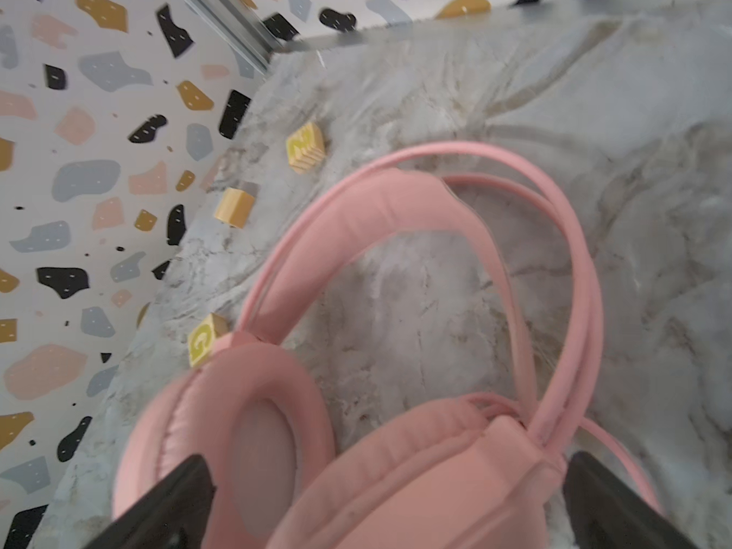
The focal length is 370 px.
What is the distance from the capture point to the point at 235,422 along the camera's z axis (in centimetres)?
16.0

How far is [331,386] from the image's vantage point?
22.8cm

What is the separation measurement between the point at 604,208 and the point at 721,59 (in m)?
0.084

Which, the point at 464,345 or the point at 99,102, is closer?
the point at 464,345

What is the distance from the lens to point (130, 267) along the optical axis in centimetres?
43.9

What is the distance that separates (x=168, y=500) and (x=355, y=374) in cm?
14.5

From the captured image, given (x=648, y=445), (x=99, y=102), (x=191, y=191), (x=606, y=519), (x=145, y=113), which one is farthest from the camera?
(x=191, y=191)

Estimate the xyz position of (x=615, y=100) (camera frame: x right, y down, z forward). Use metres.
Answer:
(0.132, -0.086, 0.182)

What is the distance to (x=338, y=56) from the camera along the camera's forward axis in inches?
13.48

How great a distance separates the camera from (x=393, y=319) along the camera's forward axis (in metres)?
0.217

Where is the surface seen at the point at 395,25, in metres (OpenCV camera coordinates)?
(0.029, -0.218, 0.335)

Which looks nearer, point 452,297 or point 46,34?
point 452,297

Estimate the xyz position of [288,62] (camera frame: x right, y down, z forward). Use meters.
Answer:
(-0.082, -0.213, 0.392)

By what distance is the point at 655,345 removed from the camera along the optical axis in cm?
14.2

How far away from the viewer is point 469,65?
0.247m

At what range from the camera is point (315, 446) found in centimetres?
20.0

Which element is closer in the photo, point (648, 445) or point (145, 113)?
point (648, 445)

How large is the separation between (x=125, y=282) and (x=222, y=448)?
1.213ft

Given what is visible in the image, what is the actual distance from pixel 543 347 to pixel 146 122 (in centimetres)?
44.4

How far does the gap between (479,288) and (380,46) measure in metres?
0.230

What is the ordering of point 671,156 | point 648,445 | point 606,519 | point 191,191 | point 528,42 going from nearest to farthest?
1. point 606,519
2. point 648,445
3. point 671,156
4. point 528,42
5. point 191,191

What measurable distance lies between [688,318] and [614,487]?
0.102 m

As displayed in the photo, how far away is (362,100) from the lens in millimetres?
301
